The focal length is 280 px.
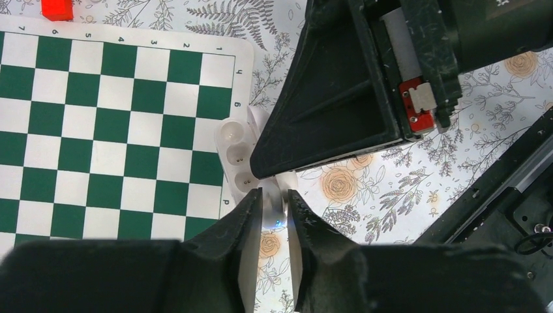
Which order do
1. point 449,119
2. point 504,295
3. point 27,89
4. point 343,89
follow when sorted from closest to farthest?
1. point 504,295
2. point 449,119
3. point 343,89
4. point 27,89

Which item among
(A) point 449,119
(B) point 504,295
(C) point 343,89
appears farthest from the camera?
(C) point 343,89

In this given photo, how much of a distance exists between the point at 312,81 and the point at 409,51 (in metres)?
0.04

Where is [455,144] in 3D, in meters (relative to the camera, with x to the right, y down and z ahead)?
(0.207, -0.018, 0.324)

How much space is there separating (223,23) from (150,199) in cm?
21.7

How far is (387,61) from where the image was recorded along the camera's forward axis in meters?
0.11

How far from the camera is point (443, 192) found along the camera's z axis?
322 millimetres

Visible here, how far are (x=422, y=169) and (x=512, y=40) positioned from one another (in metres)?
0.24

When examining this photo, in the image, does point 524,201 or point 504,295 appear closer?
point 504,295

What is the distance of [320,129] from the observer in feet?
0.43

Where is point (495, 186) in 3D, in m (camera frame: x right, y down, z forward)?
(0.261, 0.033, 0.331)

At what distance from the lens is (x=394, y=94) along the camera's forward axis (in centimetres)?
10.7

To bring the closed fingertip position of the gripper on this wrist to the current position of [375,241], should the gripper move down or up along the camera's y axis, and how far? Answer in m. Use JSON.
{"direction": "down", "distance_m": 0.075}

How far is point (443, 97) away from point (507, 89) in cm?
32.5

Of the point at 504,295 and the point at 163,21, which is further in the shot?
the point at 163,21

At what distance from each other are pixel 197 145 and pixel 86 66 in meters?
0.15

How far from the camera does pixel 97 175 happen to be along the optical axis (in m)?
0.31

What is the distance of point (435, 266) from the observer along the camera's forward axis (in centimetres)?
3.2

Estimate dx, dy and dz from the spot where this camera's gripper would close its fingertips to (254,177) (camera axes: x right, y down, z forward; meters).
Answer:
(-0.012, -0.008, 0.018)

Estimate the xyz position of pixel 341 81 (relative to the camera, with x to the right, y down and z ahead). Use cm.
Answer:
(2.8, -3.5, 12.4)

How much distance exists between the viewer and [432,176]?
0.32 meters

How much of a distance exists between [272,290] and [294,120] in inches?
9.58

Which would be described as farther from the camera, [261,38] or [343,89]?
[261,38]

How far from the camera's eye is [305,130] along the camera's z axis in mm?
136

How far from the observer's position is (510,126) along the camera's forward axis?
1.068ft

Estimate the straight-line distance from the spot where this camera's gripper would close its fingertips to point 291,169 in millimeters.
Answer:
18

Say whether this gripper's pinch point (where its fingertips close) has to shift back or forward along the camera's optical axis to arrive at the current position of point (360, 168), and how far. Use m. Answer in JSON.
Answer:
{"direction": "forward", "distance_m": 0.171}
